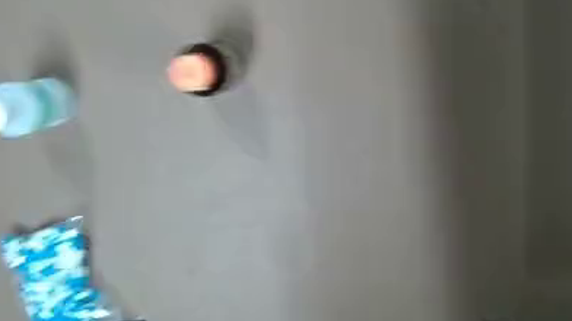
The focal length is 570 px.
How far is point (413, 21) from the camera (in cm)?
52.8
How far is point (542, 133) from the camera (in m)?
0.546
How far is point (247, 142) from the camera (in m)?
0.549
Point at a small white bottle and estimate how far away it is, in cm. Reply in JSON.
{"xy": [16, 110], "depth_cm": 46.4}
